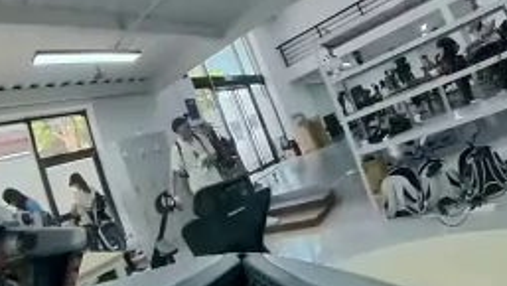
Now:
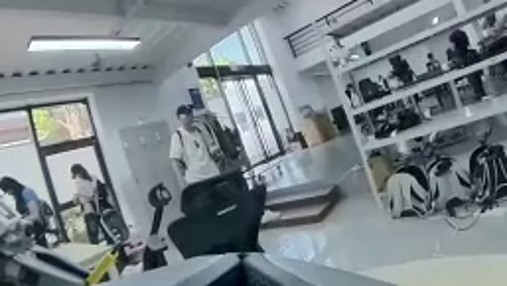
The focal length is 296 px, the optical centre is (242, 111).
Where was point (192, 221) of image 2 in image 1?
[203, 223]
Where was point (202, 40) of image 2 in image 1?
[198, 52]
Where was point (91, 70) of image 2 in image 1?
[90, 82]
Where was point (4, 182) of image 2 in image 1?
[8, 193]
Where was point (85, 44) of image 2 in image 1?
[87, 57]
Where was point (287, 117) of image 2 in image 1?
[280, 125]
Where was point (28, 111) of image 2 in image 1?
[27, 123]
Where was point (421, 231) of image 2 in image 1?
[414, 230]
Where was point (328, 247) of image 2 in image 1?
[325, 250]
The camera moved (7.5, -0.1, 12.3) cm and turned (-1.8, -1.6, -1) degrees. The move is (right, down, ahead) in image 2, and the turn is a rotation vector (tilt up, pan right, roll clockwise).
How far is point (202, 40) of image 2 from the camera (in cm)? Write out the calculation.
In image 1: (198, 52)
Lens distortion: small
Without the rotation = (198, 52) rotated by (1.8, 1.6, 1) degrees = (207, 42)
Disparity in x = 207 - 202 = 5 px, too small to triangulate
Depth ≈ 416.6 cm
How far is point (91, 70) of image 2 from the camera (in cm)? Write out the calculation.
In image 1: (90, 82)
Lens distortion: too large to triangulate
Depth ≈ 429.0 cm
